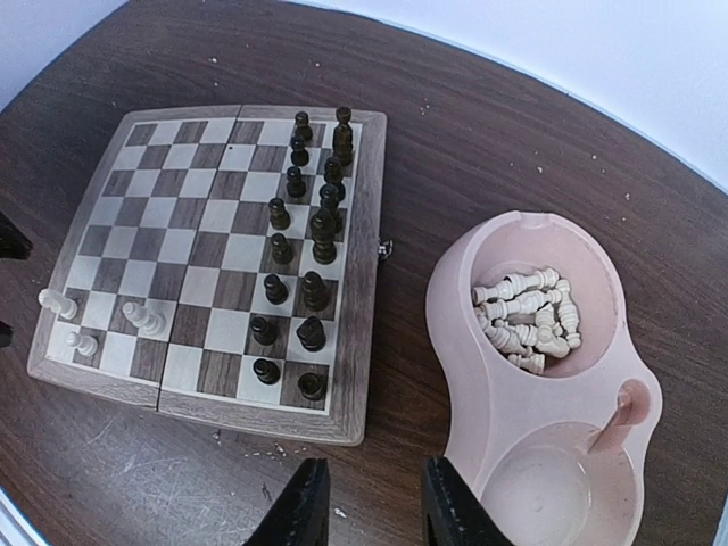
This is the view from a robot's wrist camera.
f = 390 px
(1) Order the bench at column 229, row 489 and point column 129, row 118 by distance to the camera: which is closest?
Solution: the bench at column 229, row 489
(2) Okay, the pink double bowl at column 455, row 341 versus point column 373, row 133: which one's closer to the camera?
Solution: the pink double bowl at column 455, row 341
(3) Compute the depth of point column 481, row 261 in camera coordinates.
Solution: approximately 0.276 meters
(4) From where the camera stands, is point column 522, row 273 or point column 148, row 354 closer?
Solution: point column 148, row 354
